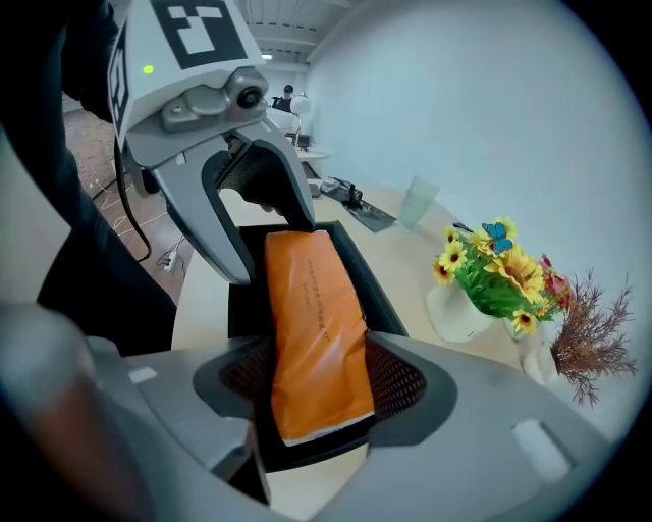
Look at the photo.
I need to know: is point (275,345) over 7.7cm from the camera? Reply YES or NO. YES
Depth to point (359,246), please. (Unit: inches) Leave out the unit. 12.9
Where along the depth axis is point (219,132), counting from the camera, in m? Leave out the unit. 0.070
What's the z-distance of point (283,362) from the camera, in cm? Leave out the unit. 8.6
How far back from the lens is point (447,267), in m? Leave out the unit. 0.154
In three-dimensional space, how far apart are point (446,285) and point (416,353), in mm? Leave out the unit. 194
